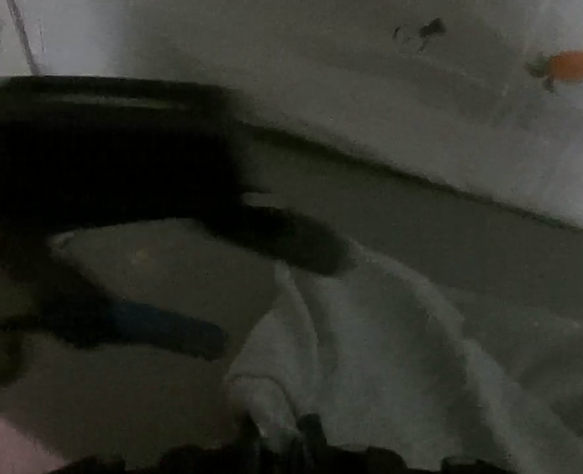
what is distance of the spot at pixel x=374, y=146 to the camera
approx. 454 millimetres
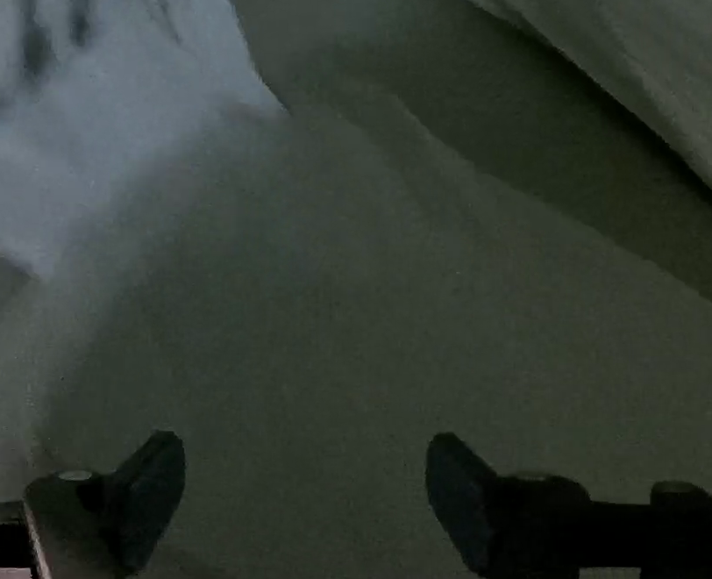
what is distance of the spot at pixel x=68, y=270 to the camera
approx. 229 millimetres
